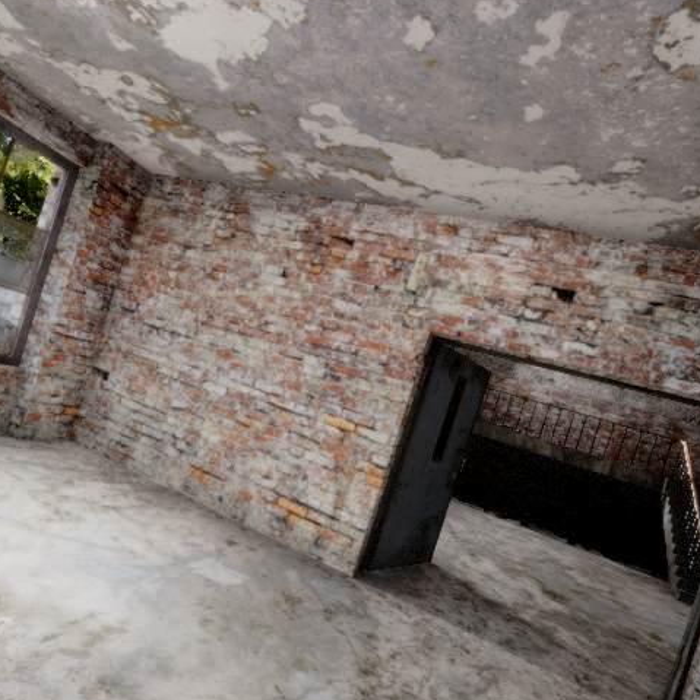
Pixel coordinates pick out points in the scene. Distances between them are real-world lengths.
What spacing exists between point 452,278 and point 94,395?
4049 mm

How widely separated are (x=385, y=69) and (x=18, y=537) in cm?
350

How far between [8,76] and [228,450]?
378cm

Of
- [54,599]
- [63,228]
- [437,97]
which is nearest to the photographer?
[54,599]

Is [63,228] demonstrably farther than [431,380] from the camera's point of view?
Yes

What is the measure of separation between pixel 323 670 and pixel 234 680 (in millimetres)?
545

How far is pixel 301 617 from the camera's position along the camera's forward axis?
9.48 feet

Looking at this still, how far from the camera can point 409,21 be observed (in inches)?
91.4

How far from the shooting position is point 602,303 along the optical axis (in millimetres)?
3693

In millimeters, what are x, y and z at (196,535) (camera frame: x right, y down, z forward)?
(-1262, 1526, 3631)

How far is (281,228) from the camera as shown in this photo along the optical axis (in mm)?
4713

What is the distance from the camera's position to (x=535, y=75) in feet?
7.96

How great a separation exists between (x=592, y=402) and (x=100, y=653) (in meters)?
12.0

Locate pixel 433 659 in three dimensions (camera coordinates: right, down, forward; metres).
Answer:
(0.54, 2.02, 2.91)

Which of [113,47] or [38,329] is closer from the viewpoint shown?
[113,47]

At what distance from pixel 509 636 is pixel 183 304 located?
4.33 metres

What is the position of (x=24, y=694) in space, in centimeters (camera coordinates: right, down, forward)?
(-125, 133, 161)

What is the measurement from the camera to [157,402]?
4.81 metres

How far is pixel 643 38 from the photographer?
2.09m

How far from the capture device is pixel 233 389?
455 cm

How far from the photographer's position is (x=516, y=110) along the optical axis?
270 cm

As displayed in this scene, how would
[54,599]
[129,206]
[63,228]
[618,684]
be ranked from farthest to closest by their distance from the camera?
[129,206] > [63,228] > [618,684] > [54,599]

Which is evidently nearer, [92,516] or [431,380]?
[92,516]
